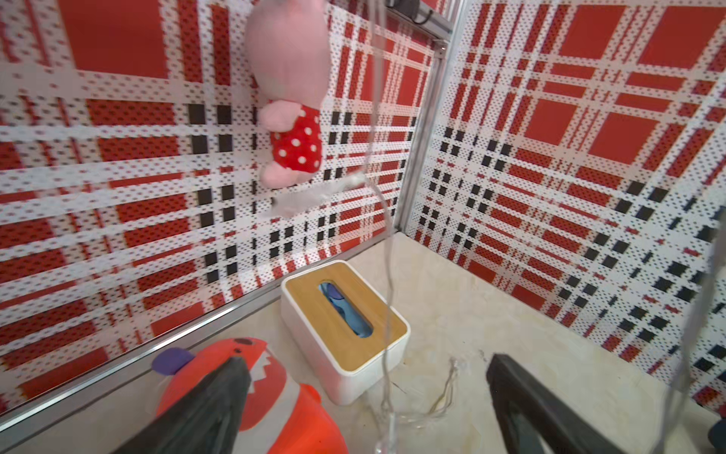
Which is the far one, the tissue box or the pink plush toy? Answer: The tissue box.
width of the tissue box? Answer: ~5.4 inches.
